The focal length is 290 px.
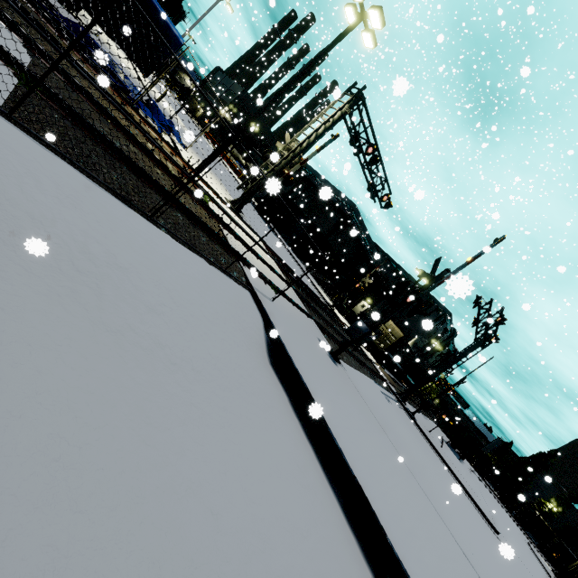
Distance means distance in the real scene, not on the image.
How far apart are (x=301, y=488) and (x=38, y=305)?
12.8ft

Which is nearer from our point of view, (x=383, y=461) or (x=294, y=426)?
(x=294, y=426)

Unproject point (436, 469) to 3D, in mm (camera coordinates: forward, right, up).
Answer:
(15773, 8059, -9834)

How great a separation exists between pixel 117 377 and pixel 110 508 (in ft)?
3.65

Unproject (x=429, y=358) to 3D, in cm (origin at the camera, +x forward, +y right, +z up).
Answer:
(7581, 3684, -1836)

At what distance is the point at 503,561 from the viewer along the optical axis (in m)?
13.6

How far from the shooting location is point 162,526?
7.23 ft

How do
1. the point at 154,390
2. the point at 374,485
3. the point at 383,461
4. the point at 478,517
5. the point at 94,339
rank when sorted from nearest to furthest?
1. the point at 94,339
2. the point at 154,390
3. the point at 374,485
4. the point at 383,461
5. the point at 478,517

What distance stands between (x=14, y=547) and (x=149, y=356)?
1.90 m

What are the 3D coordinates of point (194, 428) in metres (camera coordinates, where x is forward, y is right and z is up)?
(3.16, -1.03, -1.53)

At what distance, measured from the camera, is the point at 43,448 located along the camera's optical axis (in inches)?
75.4

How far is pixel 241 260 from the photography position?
842 cm

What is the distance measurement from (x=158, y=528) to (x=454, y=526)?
11.9 m

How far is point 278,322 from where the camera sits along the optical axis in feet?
24.1

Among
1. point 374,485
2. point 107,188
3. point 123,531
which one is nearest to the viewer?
point 123,531

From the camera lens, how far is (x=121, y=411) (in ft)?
8.43

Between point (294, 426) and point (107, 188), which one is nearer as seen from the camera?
point (107, 188)

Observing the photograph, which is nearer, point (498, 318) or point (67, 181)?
point (67, 181)

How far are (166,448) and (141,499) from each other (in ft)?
1.65

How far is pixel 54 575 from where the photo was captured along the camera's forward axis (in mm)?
1577

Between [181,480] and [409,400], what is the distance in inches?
1438

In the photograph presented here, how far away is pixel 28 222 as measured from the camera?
302cm

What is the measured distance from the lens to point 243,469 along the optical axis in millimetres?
3371
